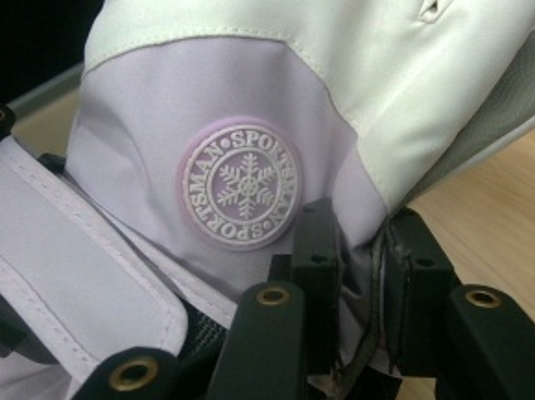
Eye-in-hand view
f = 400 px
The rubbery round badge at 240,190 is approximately 2.6 centimetres in width.
